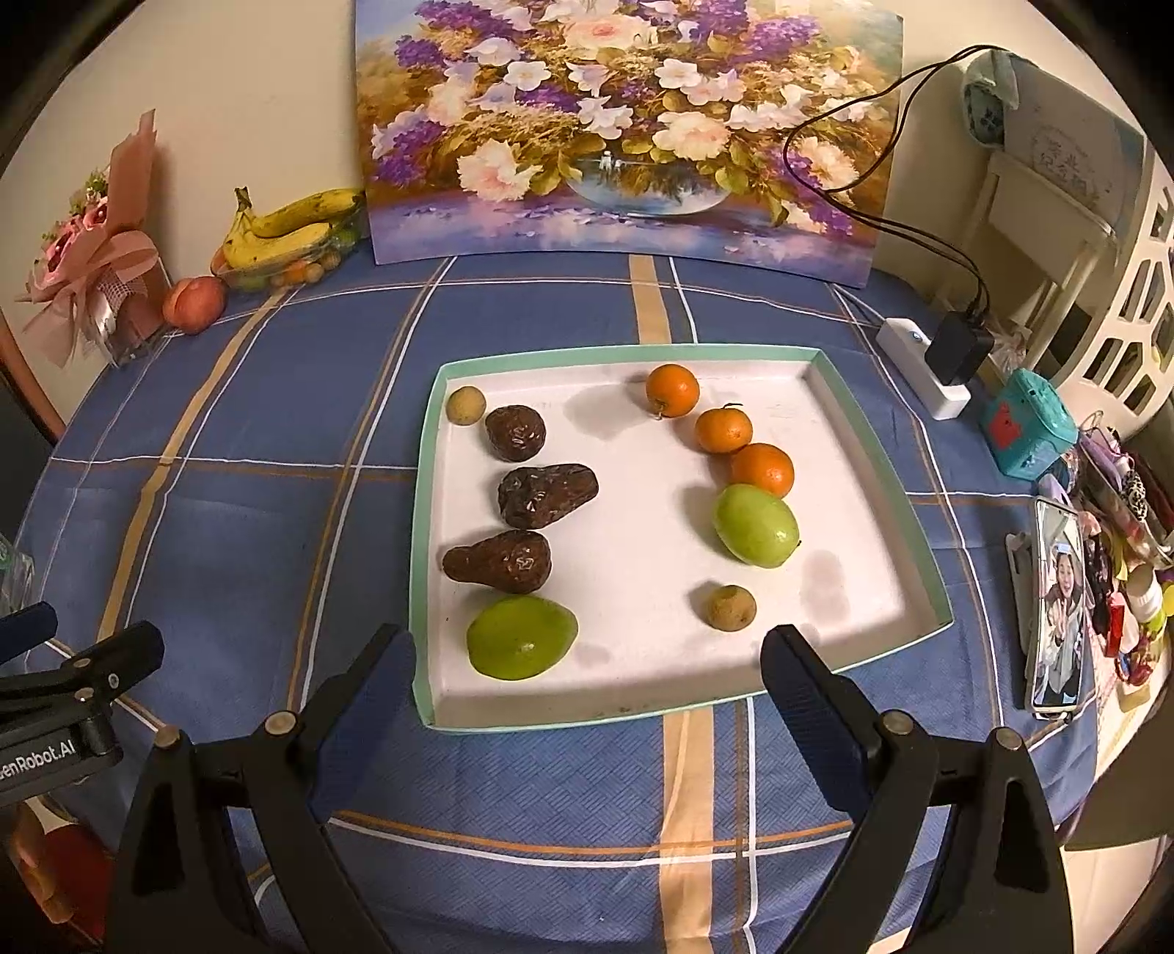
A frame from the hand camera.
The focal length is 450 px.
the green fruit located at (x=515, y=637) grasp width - 50 mm
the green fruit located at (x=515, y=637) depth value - 192 mm
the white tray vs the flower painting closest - the white tray
